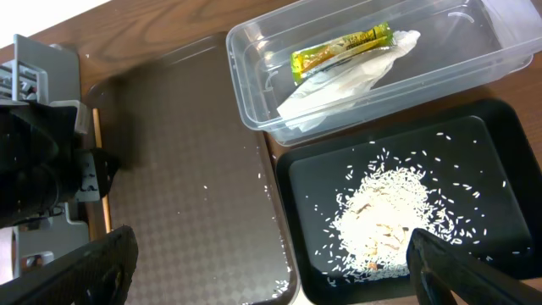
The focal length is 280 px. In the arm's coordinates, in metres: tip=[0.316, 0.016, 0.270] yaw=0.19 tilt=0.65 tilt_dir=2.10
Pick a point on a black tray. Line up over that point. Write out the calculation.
Black tray: at (495, 160)
Where the gripper would land: (321, 215)
Error right in the picture ≈ 0.204 m
Error up in the picture ≈ 0.067 m
Picture right, in the arm's axes = (cos(yaw), sin(yaw)) = (cos(0.19), sin(0.19)) = (0.982, 0.189)
Picture up, in the arm's axes = (-sin(yaw), cos(yaw)) = (-0.189, 0.982)
Move = error right * picture right + error up * picture up = 0.204 * (0.982, 0.189) + 0.067 * (-0.189, 0.982) = (0.188, 0.104) m
Target = tip + move = (0.316, 0.016) + (0.188, 0.104) = (0.504, 0.120) m
Length of the move = sqrt(0.188^2 + 0.104^2) = 0.215 m
Lined up before the move (within 0.02 m)? 0.215 >= 0.02, so no
